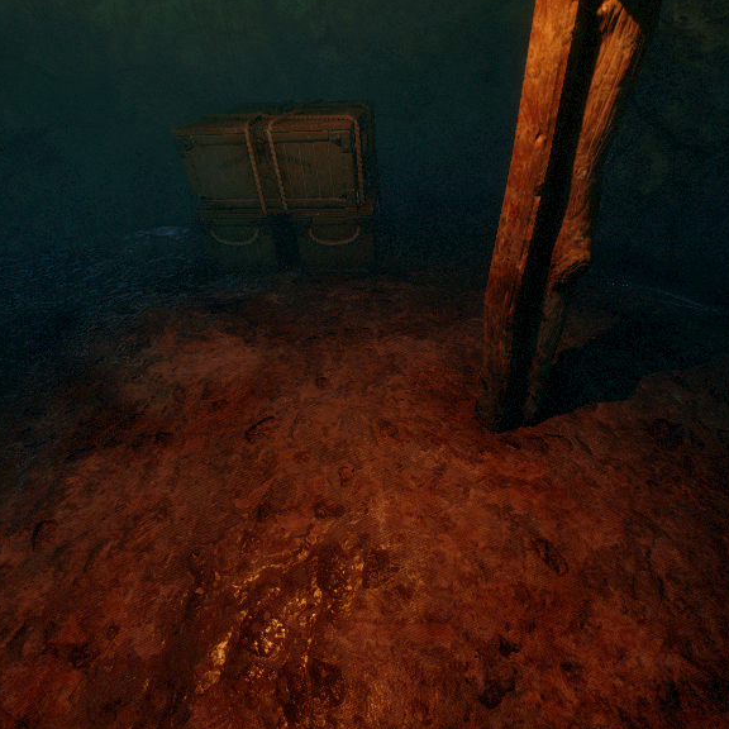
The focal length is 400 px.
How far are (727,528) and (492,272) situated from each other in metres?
2.09

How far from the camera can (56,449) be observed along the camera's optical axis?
10.8 feet

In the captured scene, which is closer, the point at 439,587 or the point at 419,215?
the point at 439,587

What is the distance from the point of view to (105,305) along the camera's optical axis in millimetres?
5045

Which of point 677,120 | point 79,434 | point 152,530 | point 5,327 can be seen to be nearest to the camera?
point 152,530

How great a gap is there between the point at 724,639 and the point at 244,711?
2343 mm

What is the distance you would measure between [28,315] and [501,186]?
7.24m

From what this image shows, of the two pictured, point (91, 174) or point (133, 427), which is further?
point (91, 174)

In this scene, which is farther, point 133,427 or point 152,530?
point 133,427

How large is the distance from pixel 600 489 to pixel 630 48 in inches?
92.8

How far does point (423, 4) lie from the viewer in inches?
244

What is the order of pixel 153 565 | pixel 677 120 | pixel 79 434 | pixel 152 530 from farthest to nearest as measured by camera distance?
pixel 677 120 > pixel 79 434 > pixel 152 530 > pixel 153 565

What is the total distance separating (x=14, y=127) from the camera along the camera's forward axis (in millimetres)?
6660

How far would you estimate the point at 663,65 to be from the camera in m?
4.48

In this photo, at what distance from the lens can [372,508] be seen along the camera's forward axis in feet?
8.51

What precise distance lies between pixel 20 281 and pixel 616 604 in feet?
25.1

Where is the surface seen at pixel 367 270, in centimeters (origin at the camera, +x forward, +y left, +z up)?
(532, -5, 122)

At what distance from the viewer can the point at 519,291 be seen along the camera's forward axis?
2.30 m

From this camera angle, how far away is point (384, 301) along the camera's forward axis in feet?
15.7

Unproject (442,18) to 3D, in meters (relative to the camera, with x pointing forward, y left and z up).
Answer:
(6.13, -1.17, 5.12)

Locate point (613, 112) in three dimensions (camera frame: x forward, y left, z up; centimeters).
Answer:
(179, -111, 112)

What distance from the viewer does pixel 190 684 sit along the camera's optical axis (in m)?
1.93

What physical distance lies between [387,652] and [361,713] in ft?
0.87
